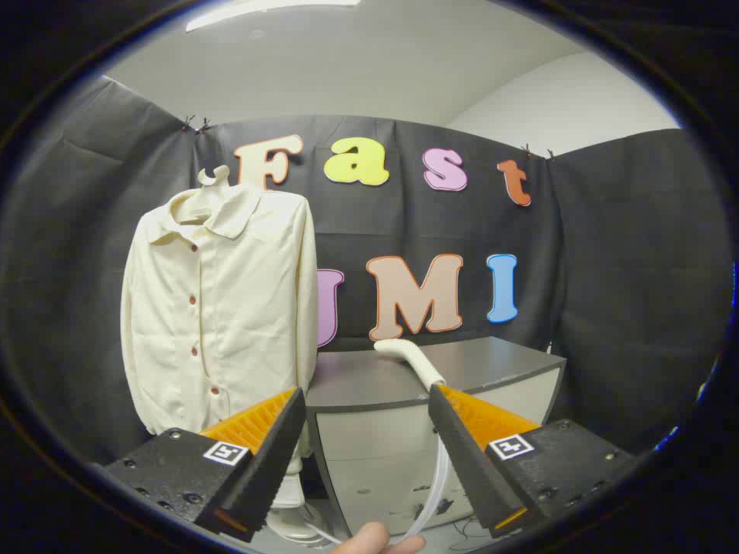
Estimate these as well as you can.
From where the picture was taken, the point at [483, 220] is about eight hundred sixty-eight millimetres away.
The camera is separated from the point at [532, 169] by nine hundred thirty-five millimetres.
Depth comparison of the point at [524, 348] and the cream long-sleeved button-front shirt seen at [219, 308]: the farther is the point at [524, 348].
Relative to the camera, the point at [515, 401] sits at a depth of three hundred fifty-one millimetres.
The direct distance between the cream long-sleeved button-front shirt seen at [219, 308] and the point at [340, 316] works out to four hundred sixty-nine millimetres.
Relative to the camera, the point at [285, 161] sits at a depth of seven hundred seventy-five millimetres.
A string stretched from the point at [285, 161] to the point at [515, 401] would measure one thousand forty-one millimetres.
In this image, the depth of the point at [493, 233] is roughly eight hundred sixty-nine millimetres.
